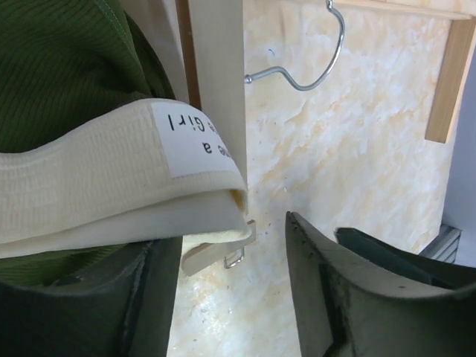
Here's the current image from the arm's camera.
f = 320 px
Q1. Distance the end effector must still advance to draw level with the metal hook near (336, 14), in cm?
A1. 16.5

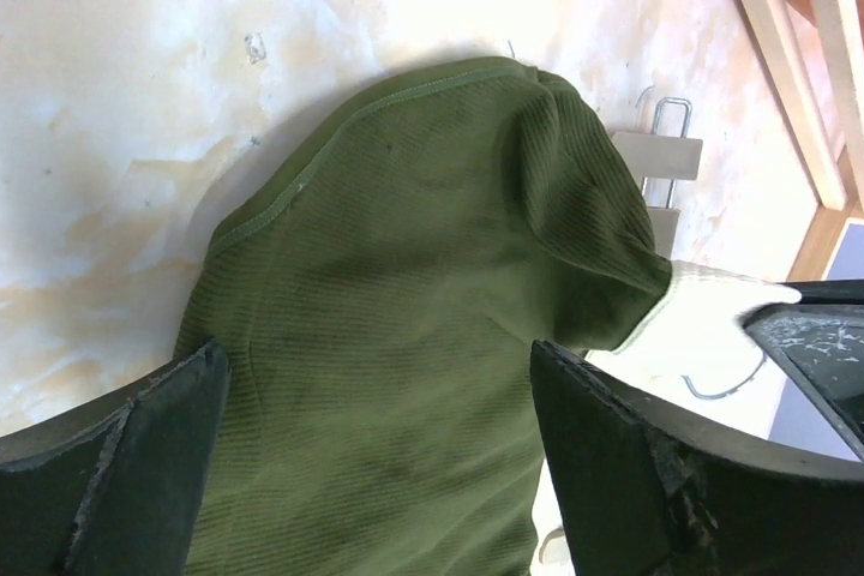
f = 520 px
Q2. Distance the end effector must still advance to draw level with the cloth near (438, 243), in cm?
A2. 5.5

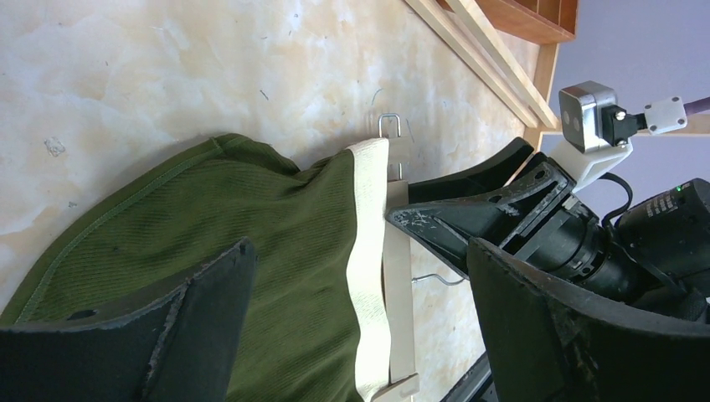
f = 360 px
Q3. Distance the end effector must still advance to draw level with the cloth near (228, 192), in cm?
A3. 5.0

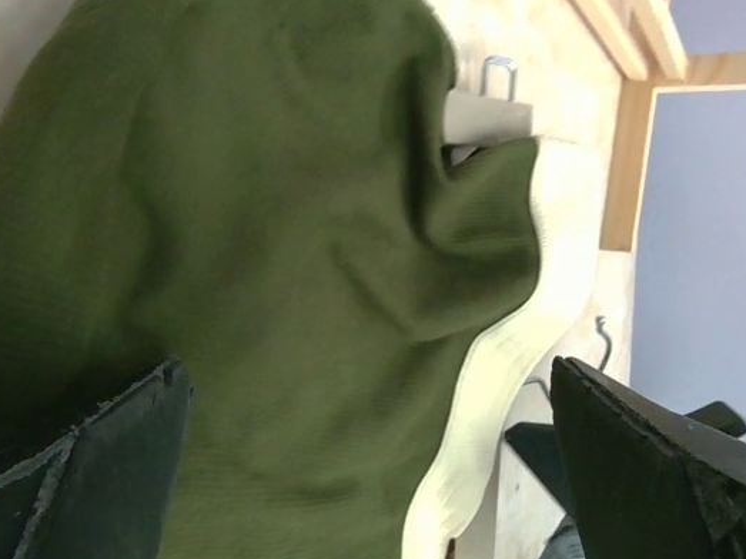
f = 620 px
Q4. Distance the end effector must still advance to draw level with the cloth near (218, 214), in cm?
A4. 3.6

